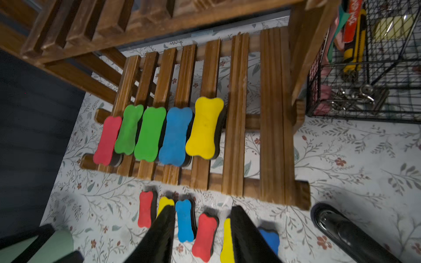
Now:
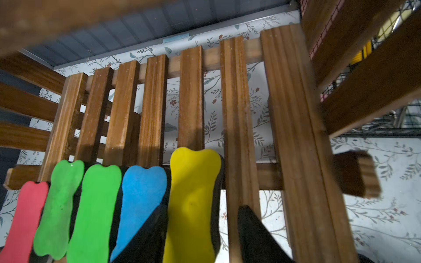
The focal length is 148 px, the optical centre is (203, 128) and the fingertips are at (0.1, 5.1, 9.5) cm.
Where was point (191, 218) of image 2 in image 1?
[204, 132]
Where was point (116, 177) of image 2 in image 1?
[163, 112]
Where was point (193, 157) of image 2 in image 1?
[208, 101]
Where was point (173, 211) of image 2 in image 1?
[194, 128]
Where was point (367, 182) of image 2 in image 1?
[298, 112]
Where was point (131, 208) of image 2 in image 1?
[171, 128]
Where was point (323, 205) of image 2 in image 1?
[280, 132]
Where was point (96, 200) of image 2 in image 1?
[151, 124]
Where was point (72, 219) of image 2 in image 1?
[136, 134]
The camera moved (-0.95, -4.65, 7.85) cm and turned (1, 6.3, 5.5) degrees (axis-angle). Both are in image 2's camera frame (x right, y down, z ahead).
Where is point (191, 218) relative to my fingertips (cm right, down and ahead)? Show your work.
Same point in image 1: (204, 132)
Lens distortion: small
Corrected for the turn = (204, 132) rotated by (-1, -6.3, -5.5) degrees = (188, 135)
Parallax in y = 135 − 218 = -83 px
Pixels from centre = 135 − 128 = 7 px
Depth = (focal length × move down − pixels from centre × move ahead) ÷ parallax = (148 × (-4.65) − 7 × 7.85) ÷ (-83) = (-688.2 − 54.95) ÷ (-83) = -743.15 ÷ (-83) = 9.0 cm
Right of the camera ≈ -0.7 cm
Down from the camera ≈ 5.1 cm
Offset = (right, down, depth) − fingertips = (-0.7, 5.1, 9.0) − (0.1, 5.1, 9.5) = (-0.8, 0.0, -0.5) cm
Is that point where the fingertips would close? yes
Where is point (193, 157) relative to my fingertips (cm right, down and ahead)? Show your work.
Same point in image 1: (208, 101)
Lens distortion: small, but non-square pixels can throw off triangulation
Depth ≈ 10.6 cm
Right of the camera ≈ -0.7 cm
Down from the camera ≈ 1.9 cm
Offset = (right, down, depth) − fingertips = (-0.7, 1.9, 10.6) − (0.1, 5.1, 9.5) = (-0.8, -3.2, 1.1) cm
Is that point where the fingertips would close? no
